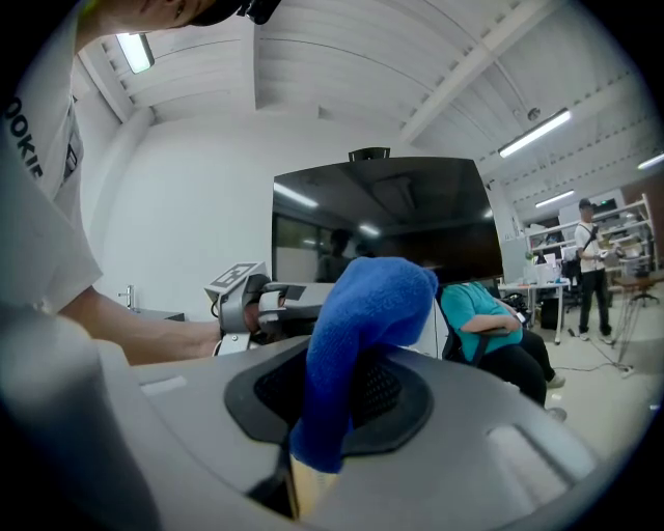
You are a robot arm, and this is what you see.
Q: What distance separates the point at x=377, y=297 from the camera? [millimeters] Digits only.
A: 78
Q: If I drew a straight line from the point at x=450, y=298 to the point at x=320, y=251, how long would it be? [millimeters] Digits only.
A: 900
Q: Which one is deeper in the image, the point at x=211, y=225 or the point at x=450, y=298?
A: point at x=211, y=225
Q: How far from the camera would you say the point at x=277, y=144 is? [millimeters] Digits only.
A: 1249
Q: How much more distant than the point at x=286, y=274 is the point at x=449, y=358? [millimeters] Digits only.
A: 117
